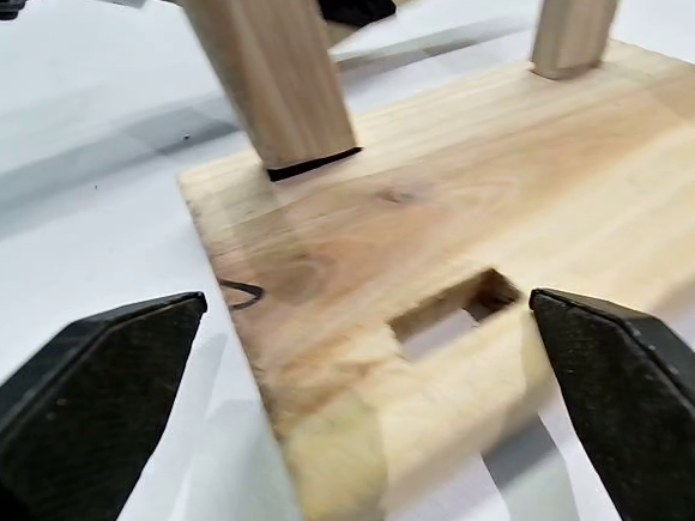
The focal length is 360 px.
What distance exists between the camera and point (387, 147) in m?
0.149

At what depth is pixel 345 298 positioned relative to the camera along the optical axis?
9.9cm

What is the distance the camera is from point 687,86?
162 mm

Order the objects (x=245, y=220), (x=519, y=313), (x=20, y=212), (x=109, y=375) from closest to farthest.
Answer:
(x=109, y=375) → (x=519, y=313) → (x=245, y=220) → (x=20, y=212)

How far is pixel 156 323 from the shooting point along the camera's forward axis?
8.0 centimetres

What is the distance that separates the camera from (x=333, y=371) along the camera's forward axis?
84mm

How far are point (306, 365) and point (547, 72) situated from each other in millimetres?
182

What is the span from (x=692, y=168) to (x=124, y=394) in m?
0.182

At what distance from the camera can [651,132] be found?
14.2 cm

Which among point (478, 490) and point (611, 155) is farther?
point (611, 155)

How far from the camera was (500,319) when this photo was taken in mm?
92

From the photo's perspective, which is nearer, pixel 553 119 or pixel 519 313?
pixel 519 313

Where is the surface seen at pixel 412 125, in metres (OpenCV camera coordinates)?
(0.028, -0.057, 0.158)

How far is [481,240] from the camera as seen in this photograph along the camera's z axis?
0.366ft

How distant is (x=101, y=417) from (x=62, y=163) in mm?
230

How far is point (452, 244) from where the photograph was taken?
111mm

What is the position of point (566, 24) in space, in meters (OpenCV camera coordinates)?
(0.104, -0.112, 0.176)

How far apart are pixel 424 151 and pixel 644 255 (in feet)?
0.263

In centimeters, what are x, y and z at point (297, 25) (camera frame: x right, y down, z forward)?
(-1.6, -7.8, 12.6)

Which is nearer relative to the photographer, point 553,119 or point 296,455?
point 296,455

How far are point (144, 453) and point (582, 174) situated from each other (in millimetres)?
152

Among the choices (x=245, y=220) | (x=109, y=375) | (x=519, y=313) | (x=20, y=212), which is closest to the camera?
(x=109, y=375)

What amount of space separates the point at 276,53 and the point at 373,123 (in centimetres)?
5.0
